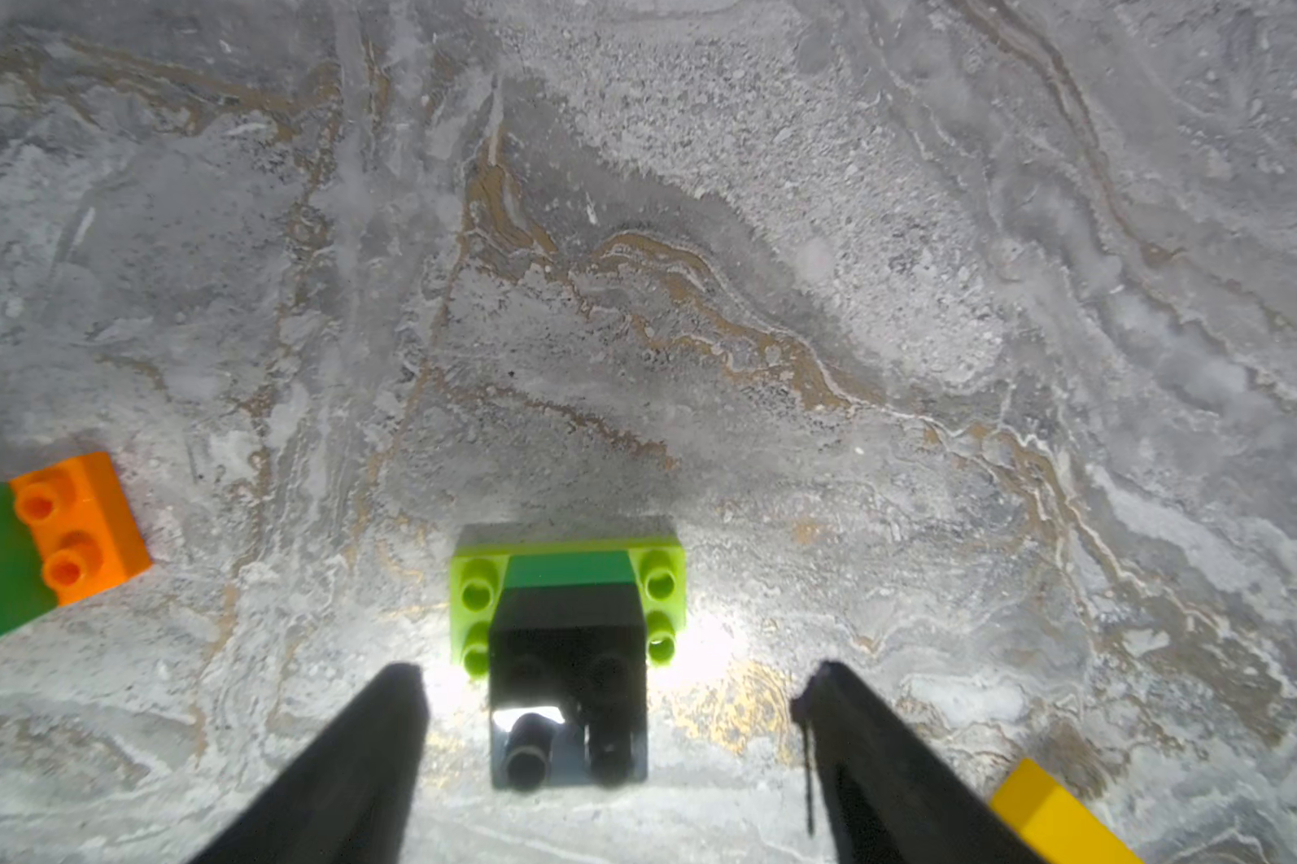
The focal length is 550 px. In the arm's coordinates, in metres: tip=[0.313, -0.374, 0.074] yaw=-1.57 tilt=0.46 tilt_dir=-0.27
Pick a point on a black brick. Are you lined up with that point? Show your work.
Black brick: pixel (568, 660)
Spot straight below the gripper: (607, 643)
Gap right in the picture ≈ -0.008 m
Gap up in the picture ≈ -0.003 m
Picture right, in the arm's axes = (cos(yaw), sin(yaw)) = (cos(-1.57), sin(-1.57)) = (0.001, -1.000)
Picture up, in the arm's axes = (-sin(yaw), cos(yaw)) = (1.000, 0.001)
Move = gap right × picture right + gap up × picture up = -0.008 × (0.001, -1.000) + (-0.003) × (1.000, 0.001) = (-0.003, 0.008) m
Goal = tip + move = (0.313, -0.374) + (-0.003, 0.008) = (0.310, -0.366) m
Distance to move = √((-0.003)² + 0.008²) = 0.009 m
Lined up (within 0.02 m)? 0.009 < 0.02, so yes
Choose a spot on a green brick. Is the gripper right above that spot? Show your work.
Green brick: pixel (568, 572)
Spot straight below the gripper: (607, 643)
Gap right in the picture ≈ -0.007 m
Gap up in the picture ≈ 0.005 m
Picture right, in the arm's axes = (cos(yaw), sin(yaw)) = (cos(-1.57), sin(-1.57)) = (0.001, -1.000)
Picture up, in the arm's axes = (-sin(yaw), cos(yaw)) = (1.000, 0.001)
Move = gap right × picture right + gap up × picture up = -0.007 × (0.001, -1.000) + 0.005 × (1.000, 0.001) = (0.005, 0.007) m
Goal = tip + move = (0.313, -0.374) + (0.005, 0.007) = (0.318, -0.367) m
Distance to move = √(0.005² + 0.007²) = 0.009 m
Lined up (within 0.02 m)? 0.009 < 0.02, so yes
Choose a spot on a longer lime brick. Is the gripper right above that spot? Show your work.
Longer lime brick: pixel (475, 601)
Spot straight below the gripper: (607, 643)
Gap right in the picture ≈ -0.030 m
Gap up in the picture ≈ -0.003 m
Picture right, in the arm's axes = (cos(yaw), sin(yaw)) = (cos(-1.57), sin(-1.57)) = (0.001, -1.000)
Picture up, in the arm's axes = (-sin(yaw), cos(yaw)) = (1.000, 0.001)
Move = gap right × picture right + gap up × picture up = -0.030 × (0.001, -1.000) + (-0.003) × (1.000, 0.001) = (-0.003, 0.030) m
Goal = tip + move = (0.313, -0.374) + (-0.003, 0.030) = (0.310, -0.344) m
Distance to move = √((-0.003)² + 0.030²) = 0.030 m
Lined up (within 0.02 m)? 0.030 ≥ 0.02, so no
